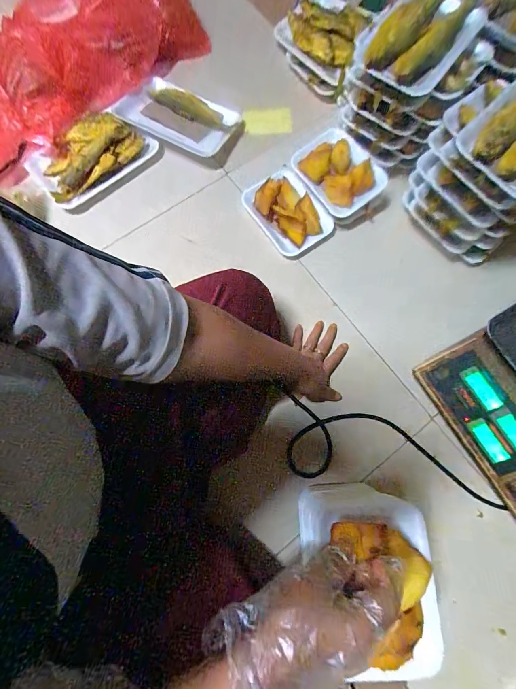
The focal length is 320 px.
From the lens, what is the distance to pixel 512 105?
424 mm

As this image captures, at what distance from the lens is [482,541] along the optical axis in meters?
0.48

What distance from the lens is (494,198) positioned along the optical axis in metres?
0.44

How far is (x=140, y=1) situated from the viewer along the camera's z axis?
68.7cm

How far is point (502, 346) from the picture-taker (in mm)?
433

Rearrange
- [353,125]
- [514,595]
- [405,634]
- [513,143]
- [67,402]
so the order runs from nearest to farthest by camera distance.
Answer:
[67,402], [405,634], [513,143], [514,595], [353,125]

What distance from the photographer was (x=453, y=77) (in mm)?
462

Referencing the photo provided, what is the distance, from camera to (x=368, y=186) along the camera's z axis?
574 millimetres

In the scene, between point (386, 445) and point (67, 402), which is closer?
point (67, 402)

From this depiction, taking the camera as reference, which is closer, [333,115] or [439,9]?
[439,9]

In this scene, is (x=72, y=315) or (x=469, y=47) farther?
(x=469, y=47)

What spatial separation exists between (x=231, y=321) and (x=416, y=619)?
351mm

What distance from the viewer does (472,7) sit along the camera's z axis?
0.48 metres

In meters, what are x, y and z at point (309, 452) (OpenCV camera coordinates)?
(0.082, 0.171, 0.500)

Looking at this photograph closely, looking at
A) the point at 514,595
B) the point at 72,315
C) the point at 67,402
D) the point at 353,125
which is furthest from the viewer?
the point at 353,125

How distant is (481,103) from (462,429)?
46.8 cm

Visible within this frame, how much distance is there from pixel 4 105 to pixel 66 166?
0.15m

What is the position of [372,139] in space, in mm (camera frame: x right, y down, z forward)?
(209, -373, 575)

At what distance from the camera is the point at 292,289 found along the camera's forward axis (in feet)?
1.97

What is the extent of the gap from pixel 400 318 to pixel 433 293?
7.4cm

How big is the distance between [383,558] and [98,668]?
0.25m

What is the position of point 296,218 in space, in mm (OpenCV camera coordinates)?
(69, -224, 563)

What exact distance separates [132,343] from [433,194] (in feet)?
1.68
